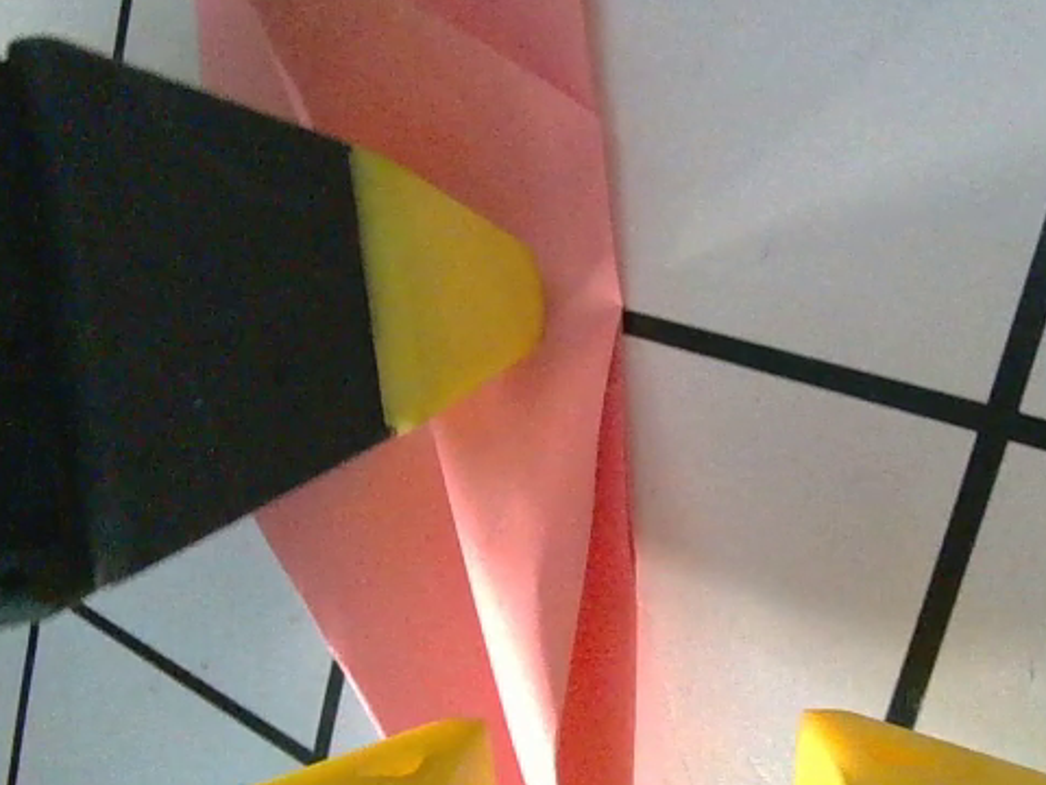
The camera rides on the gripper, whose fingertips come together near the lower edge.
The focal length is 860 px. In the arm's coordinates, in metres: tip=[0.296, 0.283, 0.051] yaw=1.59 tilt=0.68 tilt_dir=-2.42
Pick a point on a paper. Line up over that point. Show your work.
Paper: pixel (458, 563)
Spot straight below the gripper: (760, 680)
Error right in the image ≈ -0.056 m
Error up in the image ≈ 0.015 m
Image right, in the arm's axes = (cos(yaw), sin(yaw)) = (cos(1.59), sin(1.59)) = (-0.019, 1.000)
Image up, in the arm's axes = (-sin(yaw), cos(yaw)) = (-1.000, -0.019)
Move = error right × image right + error up × image up = -0.056 × (-0.019, 1.000) + 0.015 × (-1.000, -0.019) = (-0.014, -0.056) m
Target = tip + move = (0.296, 0.283) + (-0.014, -0.056) = (0.282, 0.227) m
Length of the move = √((-0.014)² + (-0.056)²) = 0.058 m
Lined up before moving (within 0.02 m)? 0.058 ≥ 0.02, so no
